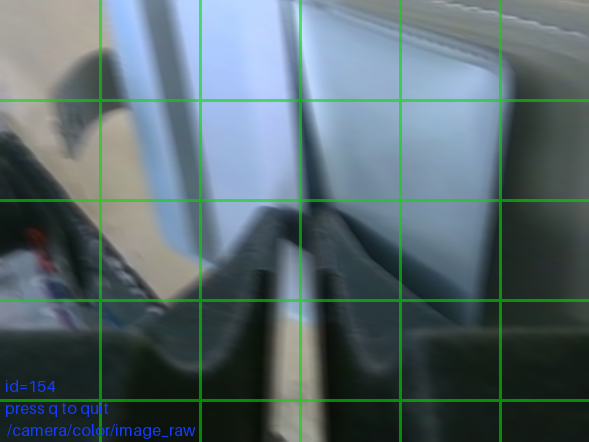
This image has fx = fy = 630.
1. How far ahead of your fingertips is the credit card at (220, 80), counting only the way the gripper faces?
about 2.2 cm
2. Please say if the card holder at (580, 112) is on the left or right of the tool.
right
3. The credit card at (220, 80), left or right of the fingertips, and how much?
left by 1.8 cm
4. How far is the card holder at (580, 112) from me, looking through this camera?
about 8.6 cm
